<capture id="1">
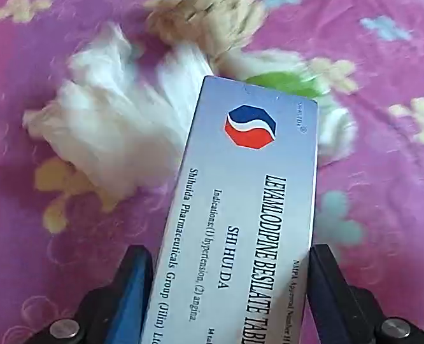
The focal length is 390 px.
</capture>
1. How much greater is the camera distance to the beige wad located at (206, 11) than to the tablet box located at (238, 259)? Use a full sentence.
The depth of the beige wad located at (206, 11) exceeds that of the tablet box located at (238, 259) by 3.8 inches.
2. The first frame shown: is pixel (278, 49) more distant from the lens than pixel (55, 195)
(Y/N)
Y
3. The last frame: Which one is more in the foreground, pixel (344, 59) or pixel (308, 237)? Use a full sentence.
Of pixel (344, 59) and pixel (308, 237), the camera is closer to pixel (308, 237).
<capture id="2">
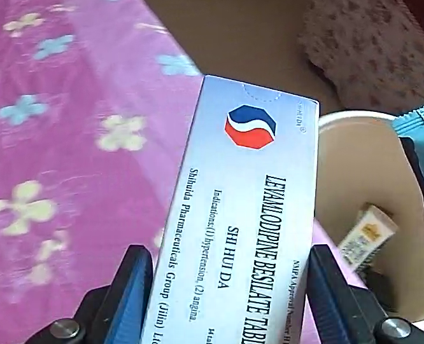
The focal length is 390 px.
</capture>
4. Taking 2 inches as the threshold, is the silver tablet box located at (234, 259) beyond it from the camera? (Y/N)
Y
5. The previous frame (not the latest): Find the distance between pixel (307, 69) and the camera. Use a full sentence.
Relative to the camera, pixel (307, 69) sits at a depth of 9.3 inches.
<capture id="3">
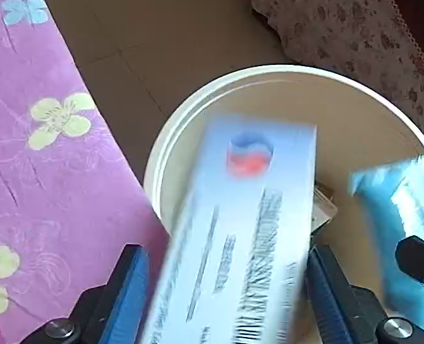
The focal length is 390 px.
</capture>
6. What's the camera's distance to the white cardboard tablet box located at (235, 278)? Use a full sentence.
The distance between the lens and the white cardboard tablet box located at (235, 278) is 4.5 inches.
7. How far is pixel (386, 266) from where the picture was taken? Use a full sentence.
Measured from the camera, pixel (386, 266) is 7.1 inches away.
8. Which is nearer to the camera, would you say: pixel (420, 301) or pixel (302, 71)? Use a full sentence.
Of pixel (420, 301) and pixel (302, 71), nearest the camera position is pixel (420, 301).
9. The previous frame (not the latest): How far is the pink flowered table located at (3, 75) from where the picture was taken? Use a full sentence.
As far as I can tell, the pink flowered table located at (3, 75) is 12.8 inches from the camera.
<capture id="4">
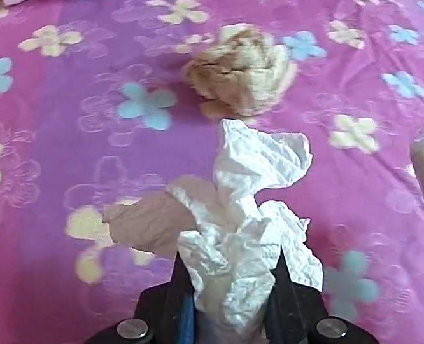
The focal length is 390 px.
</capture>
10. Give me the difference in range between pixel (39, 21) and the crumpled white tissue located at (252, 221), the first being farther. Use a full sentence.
Pixel (39, 21) is more remote from the camera than the crumpled white tissue located at (252, 221) by 6.2 inches.
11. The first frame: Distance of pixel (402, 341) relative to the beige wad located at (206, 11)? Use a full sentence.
A straight line from the beige wad located at (206, 11) to pixel (402, 341) would be 7.6 inches long.
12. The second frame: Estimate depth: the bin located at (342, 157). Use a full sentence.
Looking through the camera, the bin located at (342, 157) is about 18.7 inches away.
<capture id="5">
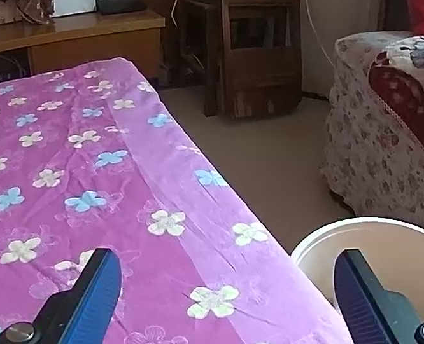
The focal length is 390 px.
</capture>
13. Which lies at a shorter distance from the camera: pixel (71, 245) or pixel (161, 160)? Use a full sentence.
For pixel (71, 245) versus pixel (161, 160), closer to the camera is pixel (71, 245).
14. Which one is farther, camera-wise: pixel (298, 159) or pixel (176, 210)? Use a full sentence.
From the camera's viewpoint, the farther of pixel (298, 159) and pixel (176, 210) is pixel (298, 159).
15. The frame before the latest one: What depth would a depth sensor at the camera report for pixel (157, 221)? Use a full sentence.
The distance from the camera to pixel (157, 221) is 4.8 inches.
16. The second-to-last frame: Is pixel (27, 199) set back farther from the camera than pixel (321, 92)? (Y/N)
N
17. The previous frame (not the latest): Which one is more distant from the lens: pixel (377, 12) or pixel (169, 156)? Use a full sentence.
Of pixel (377, 12) and pixel (169, 156), the more remote from the camera is pixel (377, 12).
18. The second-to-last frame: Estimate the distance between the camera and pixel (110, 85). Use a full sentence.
The camera is separated from pixel (110, 85) by 9.5 inches.
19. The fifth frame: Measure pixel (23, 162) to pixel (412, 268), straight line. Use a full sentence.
The Euclidean distance from pixel (23, 162) to pixel (412, 268) measures 22.1 inches.
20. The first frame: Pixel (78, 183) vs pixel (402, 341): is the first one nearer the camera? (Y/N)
N
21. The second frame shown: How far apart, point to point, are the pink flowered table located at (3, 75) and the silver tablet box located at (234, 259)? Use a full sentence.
The vector from the pink flowered table located at (3, 75) to the silver tablet box located at (234, 259) has a length of 12.5 inches.
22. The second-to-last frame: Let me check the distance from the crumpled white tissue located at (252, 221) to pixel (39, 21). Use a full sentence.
The actual distance between the crumpled white tissue located at (252, 221) and pixel (39, 21) is close to 9.9 inches.
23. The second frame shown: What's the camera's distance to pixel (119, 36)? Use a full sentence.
As far as I can tell, pixel (119, 36) is 14.5 inches from the camera.
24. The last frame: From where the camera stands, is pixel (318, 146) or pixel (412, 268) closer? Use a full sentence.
Between pixel (412, 268) and pixel (318, 146), the nearer to the camera turns out to be pixel (412, 268).
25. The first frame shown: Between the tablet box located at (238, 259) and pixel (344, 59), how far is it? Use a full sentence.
The real-world distance between pixel (344, 59) and the tablet box located at (238, 259) is approximately 7.7 inches.
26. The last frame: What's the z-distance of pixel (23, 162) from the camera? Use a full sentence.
The camera is separated from pixel (23, 162) by 18.4 inches.
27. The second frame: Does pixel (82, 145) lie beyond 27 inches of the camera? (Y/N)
N
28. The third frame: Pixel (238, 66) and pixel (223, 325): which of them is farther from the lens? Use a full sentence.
Measured from the camera, the farther of pixel (238, 66) and pixel (223, 325) is pixel (238, 66).
